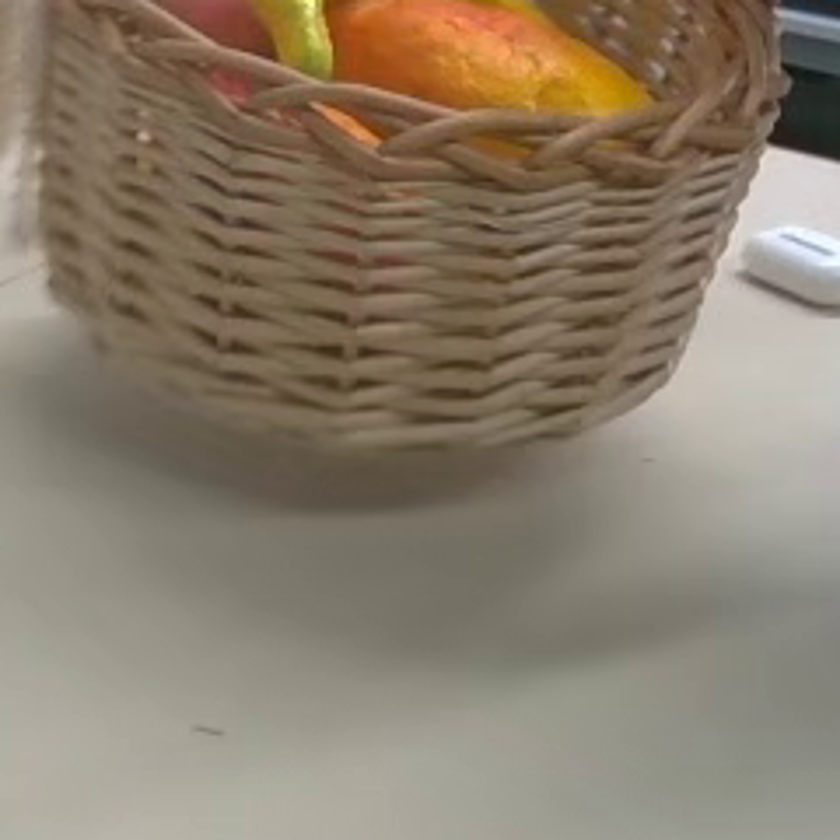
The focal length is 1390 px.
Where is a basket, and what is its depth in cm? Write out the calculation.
Location: (320, 288)
Endpoints: (37, 122), (758, 158)
Size in pixels = √((758 − 37)² + (158 − 122)²) = 722 px
Physical size ≈ 18.6 cm
Depth = focal length × physical size / size in pixels = 1390 × 18.6 / 722 = 35.8 cm
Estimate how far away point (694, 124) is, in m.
0.33
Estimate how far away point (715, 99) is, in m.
0.33
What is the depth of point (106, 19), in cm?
32.5
